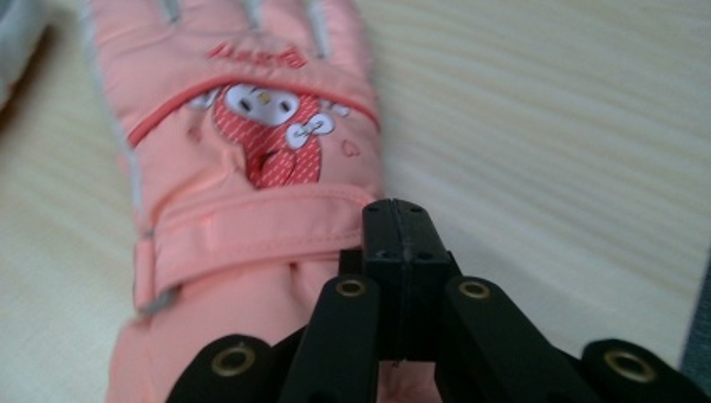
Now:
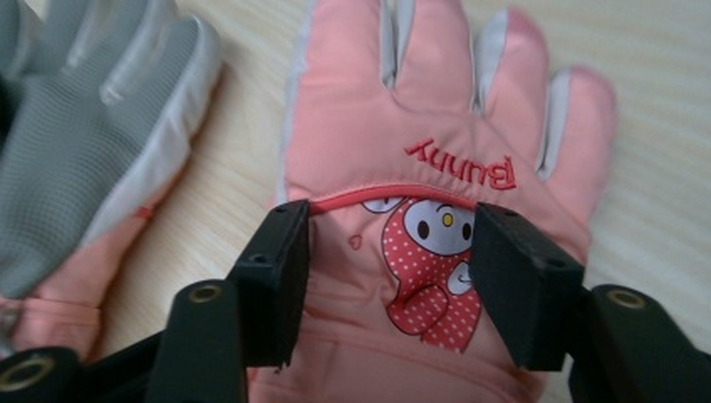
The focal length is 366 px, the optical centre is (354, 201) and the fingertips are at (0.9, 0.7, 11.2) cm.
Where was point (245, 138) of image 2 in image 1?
[72, 90]
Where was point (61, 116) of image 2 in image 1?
out of view
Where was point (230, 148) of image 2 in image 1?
[58, 98]
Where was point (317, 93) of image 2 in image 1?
[114, 42]
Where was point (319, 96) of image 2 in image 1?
[116, 44]
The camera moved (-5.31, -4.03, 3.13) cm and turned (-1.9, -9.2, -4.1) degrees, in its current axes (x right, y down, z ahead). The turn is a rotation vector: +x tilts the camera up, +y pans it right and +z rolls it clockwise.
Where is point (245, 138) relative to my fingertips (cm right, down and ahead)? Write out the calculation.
Same point in image 1: (72, 90)
Lens distortion: small
With the camera's turn undone = (72, 90) rotated by (1.9, 9.2, 4.1) degrees = (162, 72)
Shift in x = 162 - 245 = -83 px
Pixels from centre = 162 - 354 = -192 px
Depth = (focal length * move right - pixels from centre * move ahead) / shift = (366 * (-5.31) - (-192) * 3.13) / (-83) = (-1943.46 - (-600.96)) / (-83) = -1342.5 / (-83) = 16.2 cm
Right of the camera = (x - centre x) * depth / focal length = (245 - 354) * 16.2 / 366 = -4.8 cm
Down from the camera = (y - centre y) * depth / focal length = (138 - 201) * 16.2 / 366 = -2.8 cm
Offset = (right, down, depth) - fingertips = (-4.8, -2.8, 16.2) - (0.9, 0.7, 11.2) = (-5.7, -3.5, 5.0) cm
Would closing now pinch that exact spot? no
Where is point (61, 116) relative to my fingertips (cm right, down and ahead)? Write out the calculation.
Same point in image 1: out of view, so can't triangulate
Depth by eye: about 14.4 cm
Right of the camera: about -11.7 cm
Down from the camera: about -3.4 cm
Offset = (right, down, depth) - fingertips = (-11.7, -3.4, 14.4) - (0.9, 0.7, 11.2) = (-12.6, -4.1, 3.2) cm
Would closing now pinch that exact spot? no
